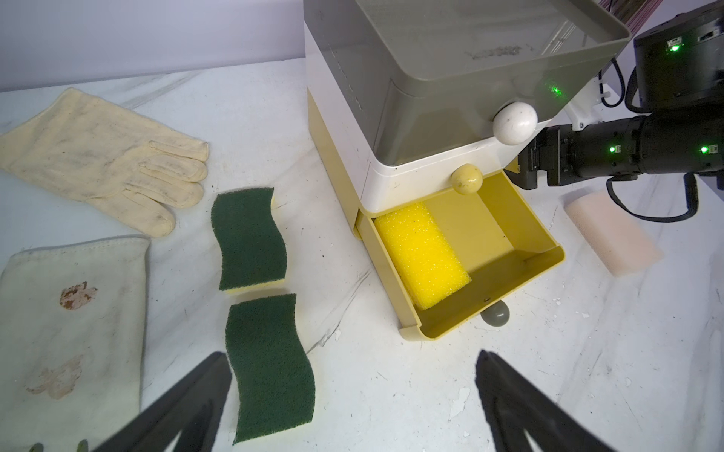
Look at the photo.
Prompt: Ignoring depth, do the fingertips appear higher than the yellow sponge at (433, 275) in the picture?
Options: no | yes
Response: no

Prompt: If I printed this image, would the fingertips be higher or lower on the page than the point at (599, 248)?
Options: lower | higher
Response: lower

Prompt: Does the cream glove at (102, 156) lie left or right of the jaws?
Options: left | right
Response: left

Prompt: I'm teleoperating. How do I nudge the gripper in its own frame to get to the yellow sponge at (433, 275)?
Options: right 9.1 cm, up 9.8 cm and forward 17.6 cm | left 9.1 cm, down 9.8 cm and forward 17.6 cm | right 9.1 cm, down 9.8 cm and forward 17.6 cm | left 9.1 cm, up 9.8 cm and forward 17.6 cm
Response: right 9.1 cm, down 9.8 cm and forward 17.6 cm

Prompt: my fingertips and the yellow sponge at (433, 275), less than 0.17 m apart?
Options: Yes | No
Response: No

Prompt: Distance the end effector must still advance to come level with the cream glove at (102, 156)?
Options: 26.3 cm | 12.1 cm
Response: 26.3 cm

